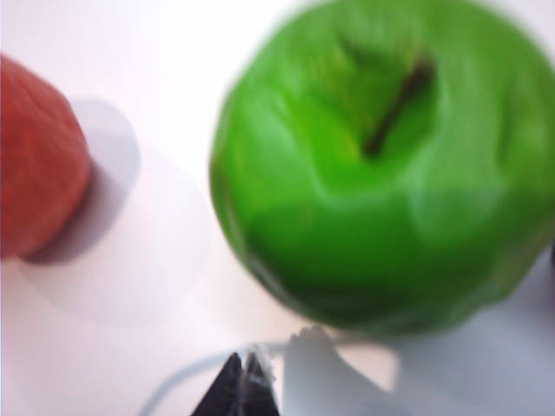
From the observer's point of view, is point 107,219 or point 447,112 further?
point 107,219

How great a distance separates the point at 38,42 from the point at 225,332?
181 millimetres

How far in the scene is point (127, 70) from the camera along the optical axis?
0.606 feet

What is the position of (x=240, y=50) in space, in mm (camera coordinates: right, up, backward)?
(-18, 68, -171)

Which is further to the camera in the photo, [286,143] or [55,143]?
[55,143]

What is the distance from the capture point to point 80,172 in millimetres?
146

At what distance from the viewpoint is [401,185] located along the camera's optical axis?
0.221ft

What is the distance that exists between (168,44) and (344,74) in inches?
5.19

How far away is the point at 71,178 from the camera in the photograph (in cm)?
14.1

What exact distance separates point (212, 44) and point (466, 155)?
142mm

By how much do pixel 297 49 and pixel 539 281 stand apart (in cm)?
10.0

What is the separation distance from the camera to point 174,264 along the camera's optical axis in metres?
0.15

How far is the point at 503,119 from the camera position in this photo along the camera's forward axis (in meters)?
0.07

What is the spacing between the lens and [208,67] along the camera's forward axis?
0.17 metres

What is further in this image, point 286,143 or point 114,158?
point 114,158

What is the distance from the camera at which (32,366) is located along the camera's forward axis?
155 mm

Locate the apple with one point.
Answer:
[381, 169]

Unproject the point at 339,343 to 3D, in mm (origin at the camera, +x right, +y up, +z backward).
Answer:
(19, -45, -129)
